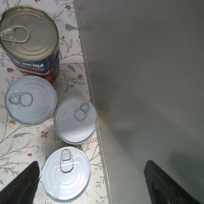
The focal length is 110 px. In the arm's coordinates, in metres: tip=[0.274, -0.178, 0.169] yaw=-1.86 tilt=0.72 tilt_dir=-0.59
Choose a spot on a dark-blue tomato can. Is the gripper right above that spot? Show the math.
Dark-blue tomato can: at (29, 38)
Where the gripper would land: (75, 148)
Offset right in the image ≈ -0.071 m
Offset up in the image ≈ 0.138 m
Image right, in the arm's axes = (cos(yaw), sin(yaw)) = (cos(-1.86), sin(-1.86)) = (-0.285, -0.958)
Image up, in the arm's axes = (-sin(yaw), cos(yaw)) = (0.958, -0.285)
Move = offset right · image right + offset up · image up = -0.071 · (-0.285, -0.958) + 0.138 · (0.958, -0.285) = (0.152, 0.029) m
Goal = tip + move = (0.274, -0.178) + (0.152, 0.029) = (0.426, -0.149) m
Distance to move = √(0.152² + 0.029²) = 0.155 m
Lined up (within 0.02 m)? 0.155 ≥ 0.02, so no
